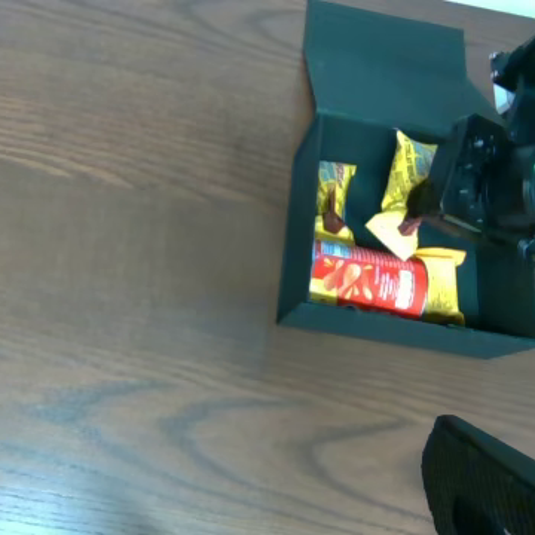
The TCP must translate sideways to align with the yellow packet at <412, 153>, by eighteen centimetres right.
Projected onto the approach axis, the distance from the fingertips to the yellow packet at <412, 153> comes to thirty-three centimetres.
